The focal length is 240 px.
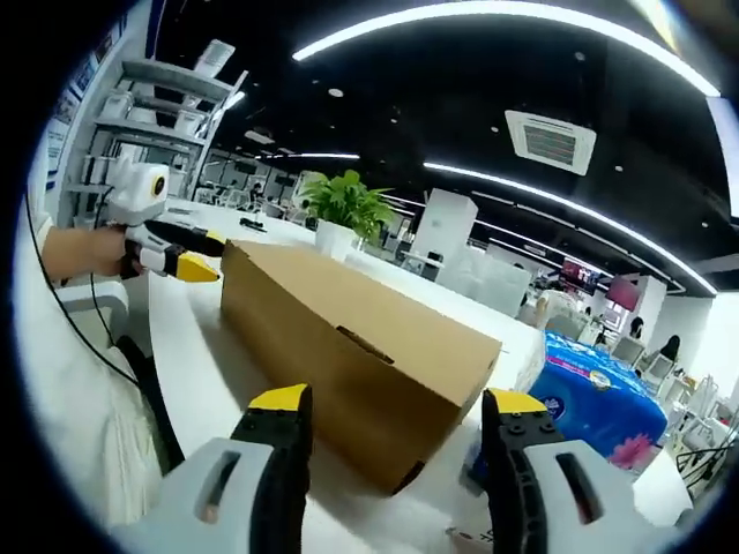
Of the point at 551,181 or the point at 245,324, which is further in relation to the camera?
the point at 551,181

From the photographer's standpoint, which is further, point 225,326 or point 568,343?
point 225,326

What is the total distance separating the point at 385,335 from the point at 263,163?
6.40 meters

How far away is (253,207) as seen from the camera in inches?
199.35

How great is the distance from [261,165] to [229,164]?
0.89 meters

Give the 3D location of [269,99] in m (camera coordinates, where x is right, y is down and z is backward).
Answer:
(-2.086, -3.166, -2.945)

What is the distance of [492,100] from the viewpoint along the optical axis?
72.71 inches

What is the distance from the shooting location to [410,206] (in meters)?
5.84

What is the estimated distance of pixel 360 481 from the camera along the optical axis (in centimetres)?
12.1

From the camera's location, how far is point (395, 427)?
111 mm

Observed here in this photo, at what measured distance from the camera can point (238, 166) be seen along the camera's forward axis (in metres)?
4.67

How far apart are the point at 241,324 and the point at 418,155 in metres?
4.58

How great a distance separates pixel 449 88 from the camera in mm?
1931

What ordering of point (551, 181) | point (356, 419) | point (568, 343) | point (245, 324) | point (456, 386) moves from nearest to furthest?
point (456, 386)
point (356, 419)
point (568, 343)
point (245, 324)
point (551, 181)

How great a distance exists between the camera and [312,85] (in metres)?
2.50

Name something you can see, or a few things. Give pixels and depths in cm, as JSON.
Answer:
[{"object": "closed brown cardboard shoe box", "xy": [348, 346], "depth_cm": 12.8}]

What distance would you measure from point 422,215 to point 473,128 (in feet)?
10.90

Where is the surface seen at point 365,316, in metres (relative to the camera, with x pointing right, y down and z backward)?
(-0.016, 0.023, -0.160)
